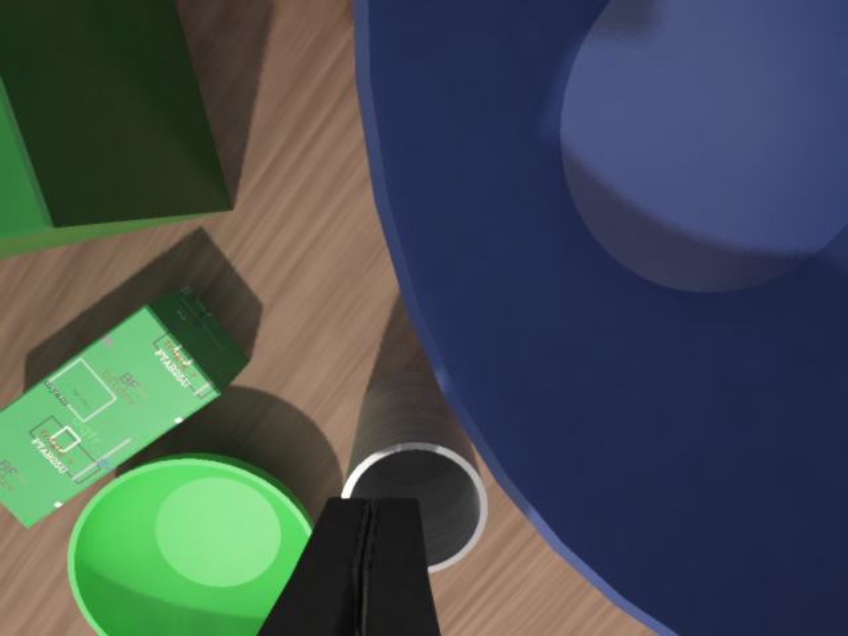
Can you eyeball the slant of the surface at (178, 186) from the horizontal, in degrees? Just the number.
90

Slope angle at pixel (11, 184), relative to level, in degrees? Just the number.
0

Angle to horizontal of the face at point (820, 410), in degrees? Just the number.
58

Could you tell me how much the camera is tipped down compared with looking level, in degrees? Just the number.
77

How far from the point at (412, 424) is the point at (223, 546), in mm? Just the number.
114

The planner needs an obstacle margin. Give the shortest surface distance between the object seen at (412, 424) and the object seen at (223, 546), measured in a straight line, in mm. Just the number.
25

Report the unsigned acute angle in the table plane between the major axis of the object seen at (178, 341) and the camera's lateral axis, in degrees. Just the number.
35

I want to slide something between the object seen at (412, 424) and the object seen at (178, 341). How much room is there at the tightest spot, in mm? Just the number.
45

